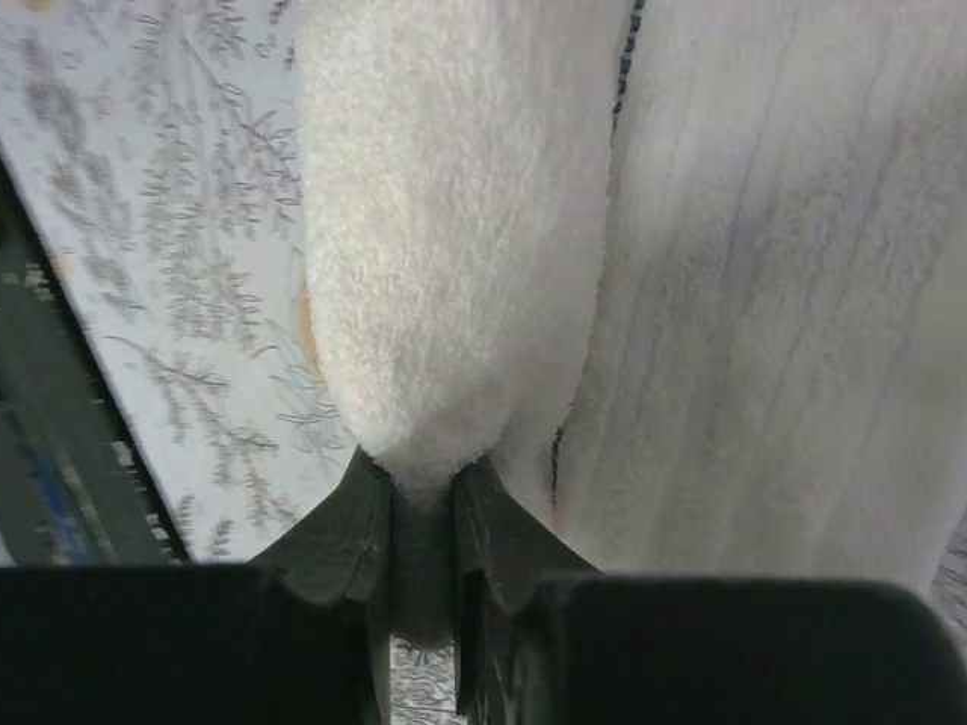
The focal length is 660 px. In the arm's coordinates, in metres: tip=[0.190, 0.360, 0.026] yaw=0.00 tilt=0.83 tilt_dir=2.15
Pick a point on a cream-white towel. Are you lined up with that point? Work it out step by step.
Cream-white towel: pixel (464, 227)
Where the gripper would land if lowered straight down: (469, 424)
Error right in the picture ≈ 0.023 m
Error up in the picture ≈ 0.048 m
Picture right, in the arm's axes = (cos(yaw), sin(yaw)) = (cos(0.00), sin(0.00)) = (1.000, 0.000)
Picture up, in the arm's axes = (-sin(yaw), cos(yaw)) = (0.000, 1.000)
Move = error right × picture right + error up × picture up = 0.023 × (1.000, 0.000) + 0.048 × (0.000, 1.000) = (0.023, 0.048) m
New position = tip + move = (0.190, 0.360) + (0.023, 0.048) = (0.213, 0.408) m
Length of the move = √(0.023² + 0.048²) = 0.053 m
Lined up (within 0.02 m)? 0.053 ≥ 0.02, so no
